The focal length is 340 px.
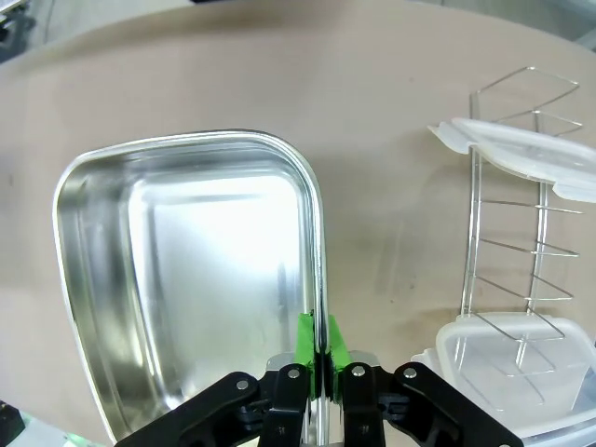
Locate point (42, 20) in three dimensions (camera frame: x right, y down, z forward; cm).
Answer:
(-147.1, -121.2, 123.6)

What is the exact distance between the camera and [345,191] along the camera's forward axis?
0.32 m

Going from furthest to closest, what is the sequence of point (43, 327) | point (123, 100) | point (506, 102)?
point (43, 327)
point (123, 100)
point (506, 102)

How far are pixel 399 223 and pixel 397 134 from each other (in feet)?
0.28

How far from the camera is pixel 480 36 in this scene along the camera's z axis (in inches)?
11.30

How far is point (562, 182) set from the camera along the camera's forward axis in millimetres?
145

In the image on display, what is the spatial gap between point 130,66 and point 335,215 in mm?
283

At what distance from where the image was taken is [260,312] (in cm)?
30.3

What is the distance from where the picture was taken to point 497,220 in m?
0.31

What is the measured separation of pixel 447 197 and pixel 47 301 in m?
0.50

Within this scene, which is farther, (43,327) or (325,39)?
(43,327)

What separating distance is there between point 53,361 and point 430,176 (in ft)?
1.78

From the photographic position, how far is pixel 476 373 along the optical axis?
0.33 m

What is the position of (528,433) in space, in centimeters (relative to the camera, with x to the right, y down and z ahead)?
(17.0, 14.9, 17.5)

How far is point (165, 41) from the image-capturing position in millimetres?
311

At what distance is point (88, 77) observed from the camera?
32.1 cm

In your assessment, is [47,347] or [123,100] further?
[47,347]

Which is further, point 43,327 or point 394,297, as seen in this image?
point 43,327

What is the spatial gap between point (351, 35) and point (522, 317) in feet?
1.16

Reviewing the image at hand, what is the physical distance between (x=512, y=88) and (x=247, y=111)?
28.6cm

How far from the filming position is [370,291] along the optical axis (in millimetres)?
326

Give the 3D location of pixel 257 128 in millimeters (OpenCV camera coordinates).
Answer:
(-40, -100, 315)

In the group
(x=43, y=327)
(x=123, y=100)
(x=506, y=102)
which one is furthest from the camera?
(x=43, y=327)
